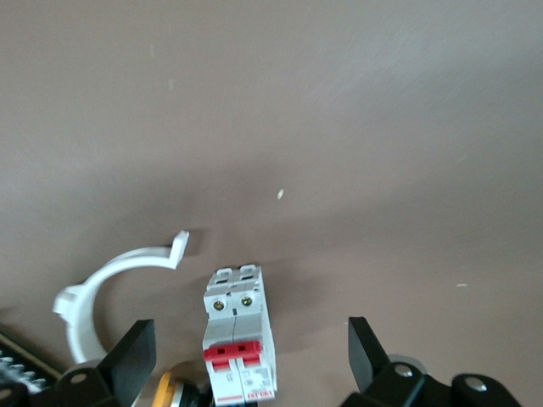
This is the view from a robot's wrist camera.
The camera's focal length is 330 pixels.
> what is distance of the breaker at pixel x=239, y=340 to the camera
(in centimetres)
19 cm
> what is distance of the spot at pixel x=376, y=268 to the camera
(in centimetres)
25 cm
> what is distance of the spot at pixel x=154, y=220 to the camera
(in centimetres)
23 cm
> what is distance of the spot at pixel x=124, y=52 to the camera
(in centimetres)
21 cm
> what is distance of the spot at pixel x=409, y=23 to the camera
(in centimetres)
21 cm
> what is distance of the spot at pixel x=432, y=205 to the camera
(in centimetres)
24 cm
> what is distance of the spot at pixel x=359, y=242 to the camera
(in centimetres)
24 cm
